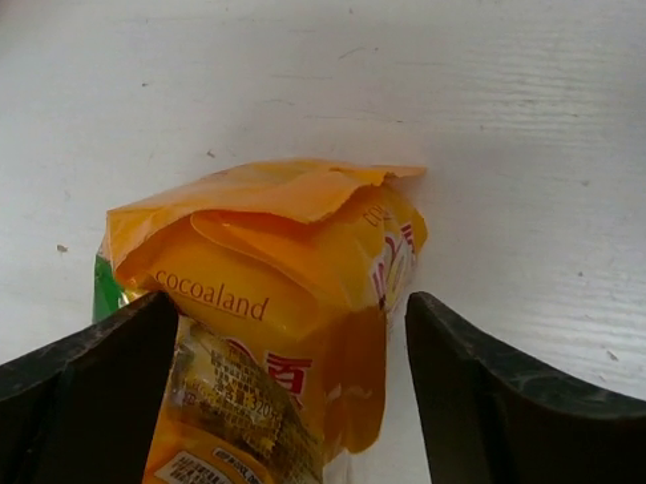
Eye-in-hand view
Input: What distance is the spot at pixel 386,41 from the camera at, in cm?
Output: 21 centimeters, roughly.
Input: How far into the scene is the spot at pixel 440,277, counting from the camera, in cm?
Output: 22 centimeters, roughly.
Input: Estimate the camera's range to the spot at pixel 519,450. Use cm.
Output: Roughly 7 centimeters from the viewpoint.
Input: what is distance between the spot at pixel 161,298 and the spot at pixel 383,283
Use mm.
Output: Straight line: 62 millimeters.
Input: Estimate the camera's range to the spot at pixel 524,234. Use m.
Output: About 0.20 meters.
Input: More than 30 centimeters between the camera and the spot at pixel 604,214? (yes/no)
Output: No.
